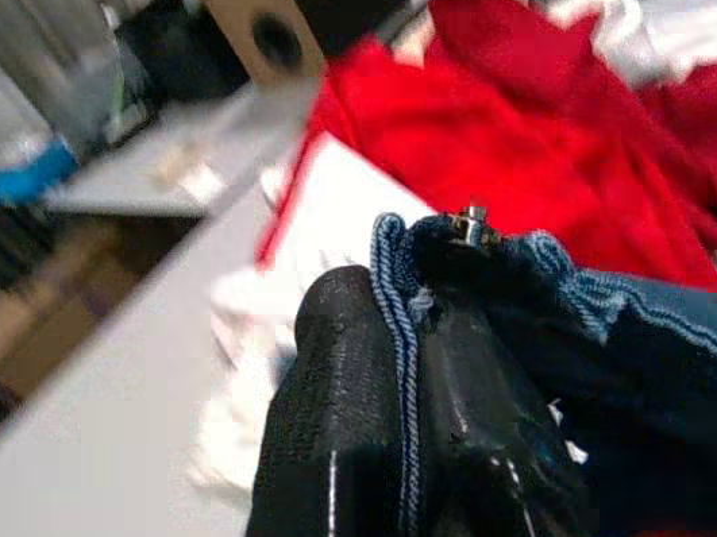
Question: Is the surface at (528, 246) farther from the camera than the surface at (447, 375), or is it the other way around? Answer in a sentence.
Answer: Of the surface at (528, 246) and the surface at (447, 375), the camera is farther from the surface at (528, 246).

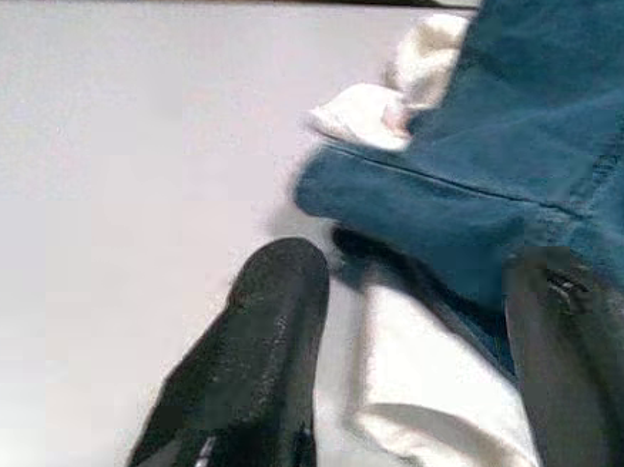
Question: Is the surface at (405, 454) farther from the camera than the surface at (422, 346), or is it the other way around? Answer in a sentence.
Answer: Of the surface at (405, 454) and the surface at (422, 346), the camera is farther from the surface at (422, 346).

